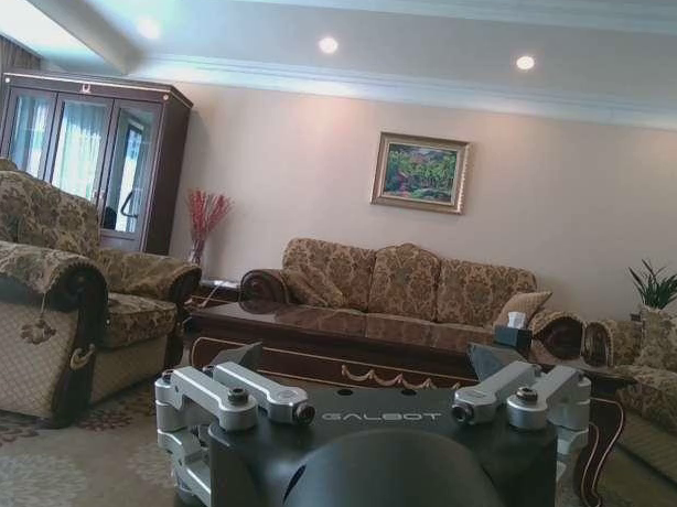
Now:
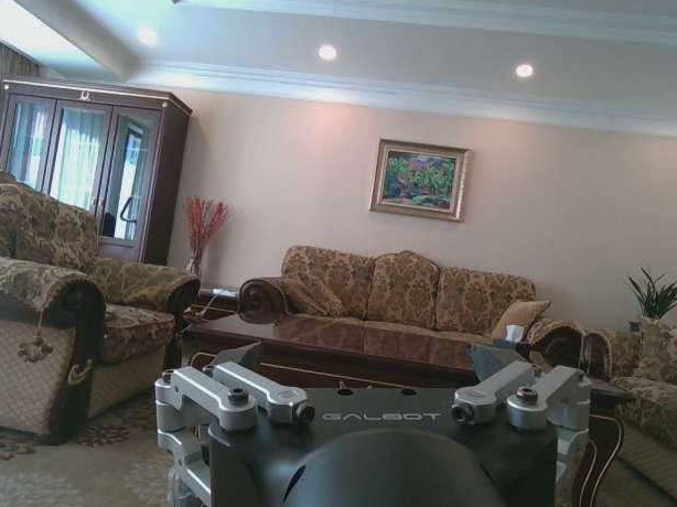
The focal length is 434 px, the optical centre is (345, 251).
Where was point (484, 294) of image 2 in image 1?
[485, 286]
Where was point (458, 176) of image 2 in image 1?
[459, 170]
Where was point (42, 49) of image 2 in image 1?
[43, 41]
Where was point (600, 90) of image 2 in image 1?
[601, 83]
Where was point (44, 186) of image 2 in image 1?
[46, 178]
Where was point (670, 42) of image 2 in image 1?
[672, 32]
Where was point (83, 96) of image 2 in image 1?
[84, 89]
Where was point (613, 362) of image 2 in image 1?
[614, 350]
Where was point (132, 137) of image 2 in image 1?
[133, 131]
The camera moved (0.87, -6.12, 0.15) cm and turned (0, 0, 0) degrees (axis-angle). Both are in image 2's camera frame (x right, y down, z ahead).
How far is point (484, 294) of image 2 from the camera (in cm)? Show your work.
Match in image 1: (485, 286)
Lens distortion: small
With the camera's turn undone = (485, 286) rotated by (0, 0, 0) degrees = (485, 286)
Shift in y = 286 - 294 = -8 px, too small to triangulate
Depth by eye ≈ 336.7 cm
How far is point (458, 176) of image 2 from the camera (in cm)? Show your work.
Match in image 1: (459, 170)
Lens distortion: small
With the camera's turn undone = (459, 170) rotated by (0, 0, 0) degrees = (459, 170)
Shift in y = 170 - 176 = -6 px, too small to triangulate
Depth by eye ≈ 376.0 cm
